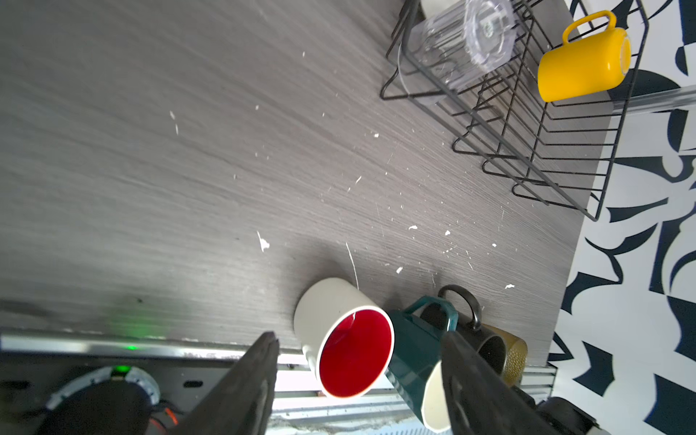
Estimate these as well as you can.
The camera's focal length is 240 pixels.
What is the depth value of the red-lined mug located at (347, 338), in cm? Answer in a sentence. The distance from the camera to the red-lined mug located at (347, 338) is 28.4 cm.
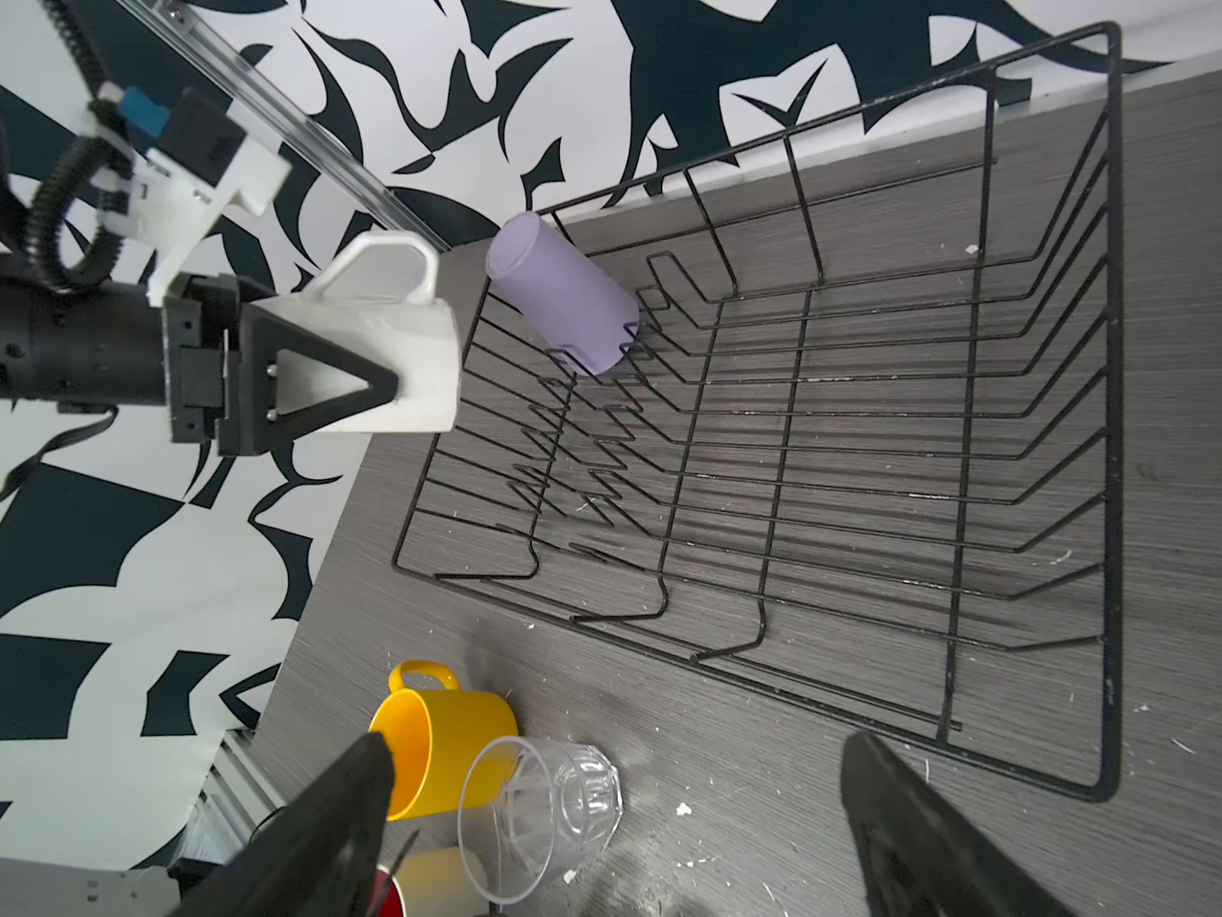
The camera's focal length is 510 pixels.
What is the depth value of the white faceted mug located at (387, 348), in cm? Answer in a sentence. The distance from the camera to the white faceted mug located at (387, 348) is 29.3 cm.
